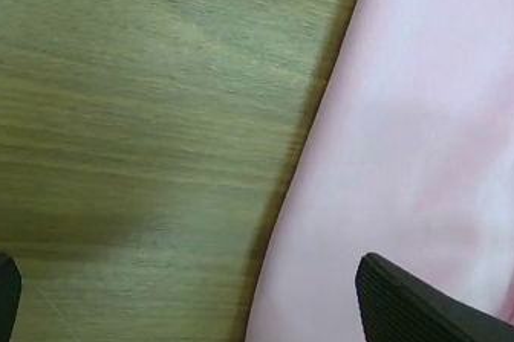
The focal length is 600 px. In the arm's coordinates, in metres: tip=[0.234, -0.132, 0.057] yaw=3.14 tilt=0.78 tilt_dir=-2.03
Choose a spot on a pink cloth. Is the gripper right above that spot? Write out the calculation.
Pink cloth: pixel (502, 141)
Where the gripper would land: (132, 227)
Offset right in the picture ≈ 0.156 m
Offset up in the picture ≈ 0.020 m
Picture right, in the arm's axes = (cos(yaw), sin(yaw)) = (cos(3.14), sin(3.14)) = (-1.000, 0.002)
Picture up, in the arm's axes = (-sin(yaw), cos(yaw)) = (-0.002, -1.000)
Move = offset right × picture right + offset up × picture up = 0.156 × (-1.000, 0.002) + 0.020 × (-0.002, -1.000) = (-0.156, -0.020) m
Target = tip + move = (0.234, -0.132) + (-0.156, -0.020) = (0.078, -0.152) m
Distance to move = √((-0.156)² + (-0.020)²) = 0.157 m
Lined up (within 0.02 m)? 0.157 ≥ 0.02, so no
